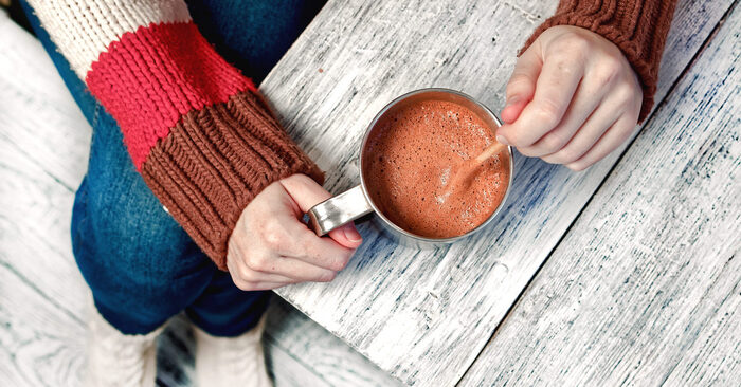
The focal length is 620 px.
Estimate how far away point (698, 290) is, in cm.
39.4
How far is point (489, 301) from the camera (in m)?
0.396
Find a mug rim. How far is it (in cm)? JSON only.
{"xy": [365, 185], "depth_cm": 34.3}
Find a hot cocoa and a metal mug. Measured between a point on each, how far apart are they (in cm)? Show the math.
Hot cocoa: at (428, 167), depth ≈ 36.5 cm
Metal mug: at (360, 192), depth ≈ 33.9 cm
Gap in the image plane ≈ 4.2 cm
Depth gap = 36.5 - 33.9 = 2.6 cm
Straight-line distance = √(gap in the image plane² + depth gap²) = √(4.2² + 2.6²) = 4.9 cm
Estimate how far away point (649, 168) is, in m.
0.400
